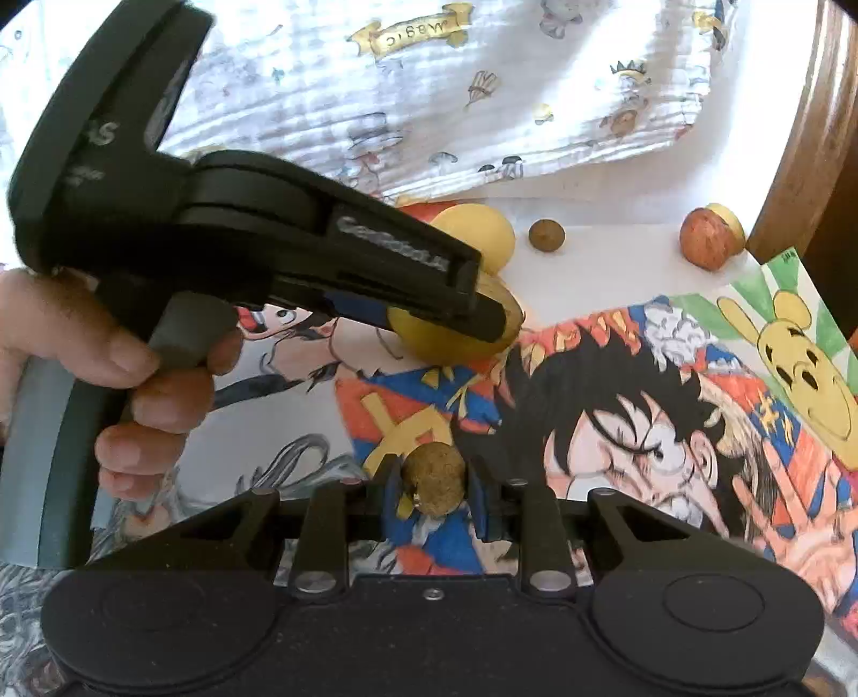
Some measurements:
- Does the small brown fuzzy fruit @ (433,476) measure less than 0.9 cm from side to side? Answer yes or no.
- No
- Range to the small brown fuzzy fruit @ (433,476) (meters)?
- 0.126 m from the camera.
